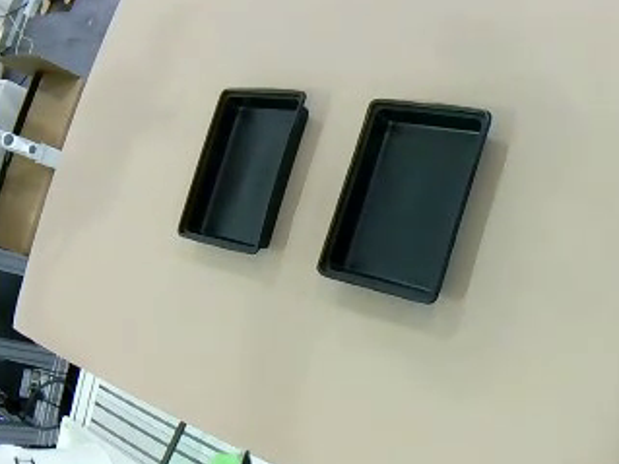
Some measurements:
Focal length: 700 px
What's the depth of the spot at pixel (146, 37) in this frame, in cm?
104.5 cm.
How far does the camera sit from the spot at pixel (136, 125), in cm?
99.4 cm.
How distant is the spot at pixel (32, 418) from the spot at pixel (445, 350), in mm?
2035 mm.
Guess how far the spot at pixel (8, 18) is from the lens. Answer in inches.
130.2 in.
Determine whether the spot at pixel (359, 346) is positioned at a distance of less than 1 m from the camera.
Yes.
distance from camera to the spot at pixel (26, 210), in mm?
2105 mm.
